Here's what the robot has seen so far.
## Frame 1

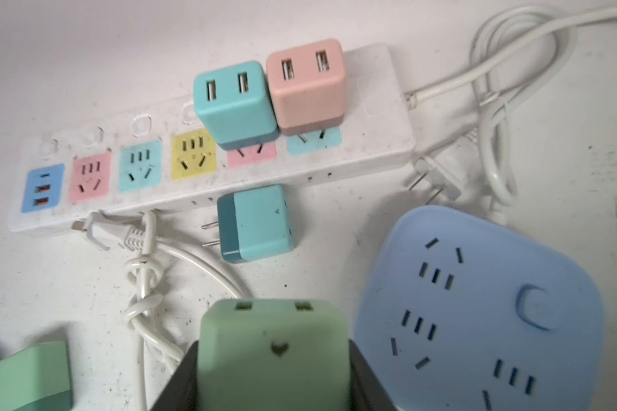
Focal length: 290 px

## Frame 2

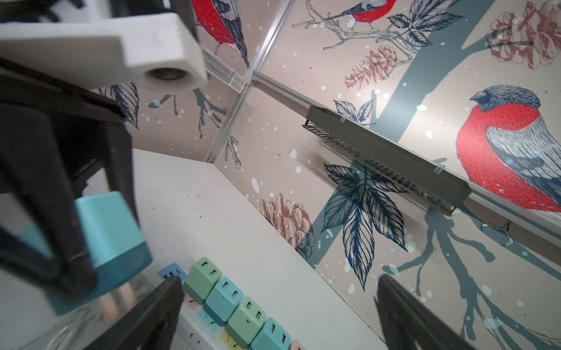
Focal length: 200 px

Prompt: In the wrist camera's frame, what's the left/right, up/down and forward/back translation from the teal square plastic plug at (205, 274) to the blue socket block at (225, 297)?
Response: right: 3.1 cm / down: 2.3 cm / back: 1.3 cm

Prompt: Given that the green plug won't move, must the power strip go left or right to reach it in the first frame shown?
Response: left

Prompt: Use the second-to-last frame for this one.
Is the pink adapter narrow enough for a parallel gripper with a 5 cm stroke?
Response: yes

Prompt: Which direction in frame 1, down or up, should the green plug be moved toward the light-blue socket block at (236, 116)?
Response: up

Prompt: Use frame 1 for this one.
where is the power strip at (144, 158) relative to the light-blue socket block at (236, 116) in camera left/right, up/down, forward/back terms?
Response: left: 7.4 cm / down: 1.7 cm / forward: 5.0 cm

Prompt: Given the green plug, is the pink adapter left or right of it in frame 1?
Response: right

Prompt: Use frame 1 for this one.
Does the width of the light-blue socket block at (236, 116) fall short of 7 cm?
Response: yes

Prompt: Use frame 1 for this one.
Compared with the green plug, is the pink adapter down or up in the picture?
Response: up

